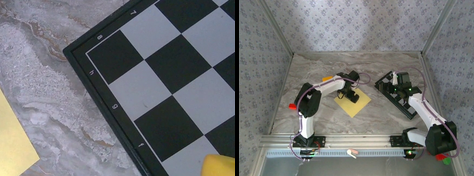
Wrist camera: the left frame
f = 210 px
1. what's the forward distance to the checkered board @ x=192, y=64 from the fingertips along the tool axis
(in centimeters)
Approximately 10cm
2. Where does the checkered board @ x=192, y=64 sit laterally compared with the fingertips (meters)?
Right by 0.08m
